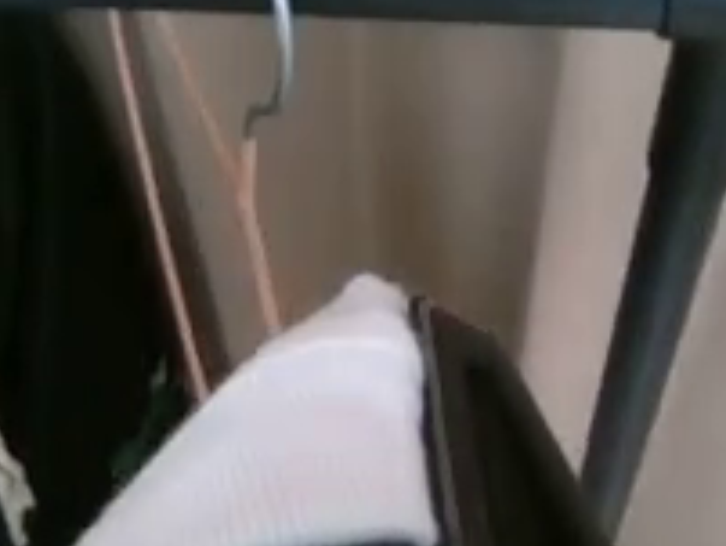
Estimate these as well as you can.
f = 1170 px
<question>Give me the direct distance from the surface at (554,327) to the surface at (583,262).</question>
<answer>Roughly 0.055 m in a straight line.</answer>
<question>From this vantage point, how far off is the surface at (355,160)?</question>
<answer>It's roughly 0.638 m from the lens.</answer>
<question>What's farther from the viewpoint: the surface at (554,327) or the surface at (626,189)?</question>
<answer>The surface at (554,327) is more distant.</answer>
<question>What's the spatial distance between the surface at (579,233) and the surface at (626,189)?</question>
<answer>The distance is about 0.039 m.</answer>
